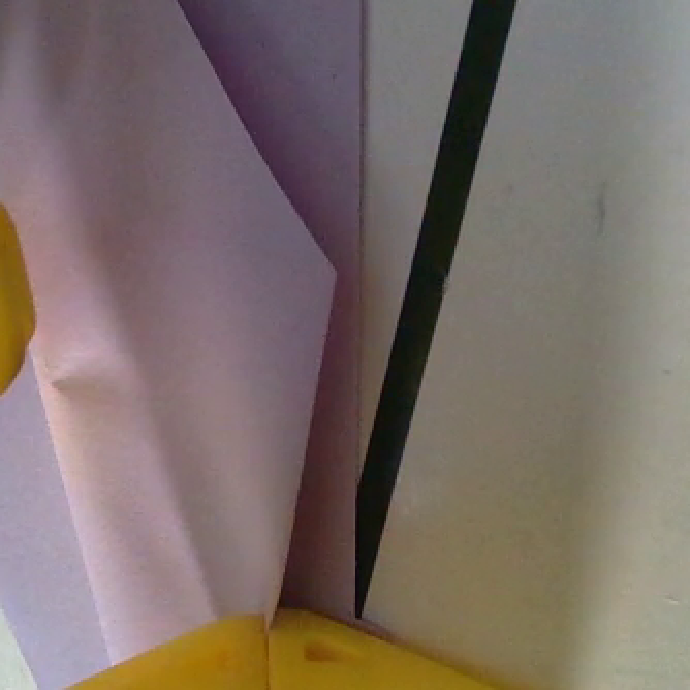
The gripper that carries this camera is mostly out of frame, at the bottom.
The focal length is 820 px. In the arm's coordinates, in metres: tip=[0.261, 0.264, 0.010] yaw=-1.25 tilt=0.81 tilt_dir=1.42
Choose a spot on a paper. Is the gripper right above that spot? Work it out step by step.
Paper: pixel (180, 279)
Spot straight below the gripper: (281, 648)
Offset right in the picture ~ -0.013 m
Offset up in the picture ~ 0.042 m
Picture right, in the arm's axes = (cos(yaw), sin(yaw)) = (cos(-1.25), sin(-1.25)) = (0.315, -0.949)
Picture up, in the arm's axes = (-sin(yaw), cos(yaw)) = (0.949, 0.315)
Move = offset right * picture right + offset up * picture up = -0.013 * (0.315, -0.949) + 0.042 * (0.949, 0.315) = (0.036, 0.026) m
Target = tip + move = (0.261, 0.264) + (0.036, 0.026) = (0.297, 0.290) m
Length of the move = sqrt(0.036**2 + 0.026**2) = 0.044 m
Lined up (within 0.02 m)? 0.044 >= 0.02, so no
